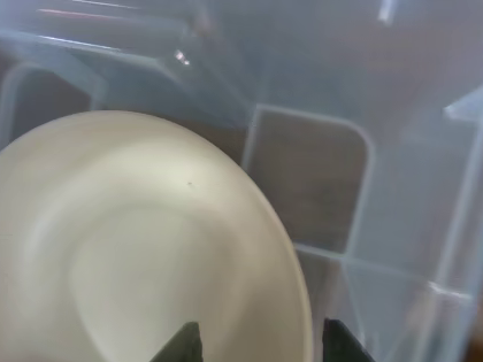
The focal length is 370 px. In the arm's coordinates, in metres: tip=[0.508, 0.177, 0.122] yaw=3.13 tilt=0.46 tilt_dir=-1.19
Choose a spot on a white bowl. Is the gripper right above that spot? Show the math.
White bowl: at (114, 241)
Where the gripper would land: (293, 266)
Gap right in the picture ≈ -0.106 m
Gap up in the picture ≈ 0.012 m
Picture right, in the arm's axes = (cos(yaw), sin(yaw)) = (cos(3.13), sin(3.13)) = (-1.000, 0.012)
Picture up, in the arm's axes = (-sin(yaw), cos(yaw)) = (-0.012, -1.000)
Move = gap right × picture right + gap up × picture up = -0.106 × (-1.000, 0.012) + 0.012 × (-0.012, -1.000) = (0.106, -0.013) m
New position = tip + move = (0.508, 0.177) + (0.106, -0.013) = (0.614, 0.164) m
Distance to move = √(0.106² + (-0.013)²) = 0.107 m
Lined up (within 0.02 m)? 0.107 ≥ 0.02, so no
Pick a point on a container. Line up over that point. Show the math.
Container: at (365, 98)
Where the gripper would land: (293, 266)
Gap right in the picture ≈ 0.040 m
Gap up in the picture ≈ 0.094 m
Picture right, in the arm's axes = (cos(yaw), sin(yaw)) = (cos(3.13), sin(3.13)) = (-1.000, 0.012)
Picture up, in the arm's axes = (-sin(yaw), cos(yaw)) = (-0.012, -1.000)
Move = gap right × picture right + gap up × picture up = 0.040 × (-1.000, 0.012) + 0.094 × (-0.012, -1.000) = (-0.041, -0.094) m
New position = tip + move = (0.508, 0.177) + (-0.041, -0.094) = (0.467, 0.083) m
Distance to move = √((-0.041)² + (-0.094)²) = 0.103 m
Lined up before the move (within 0.02 m)? 0.103 ≥ 0.02, so no
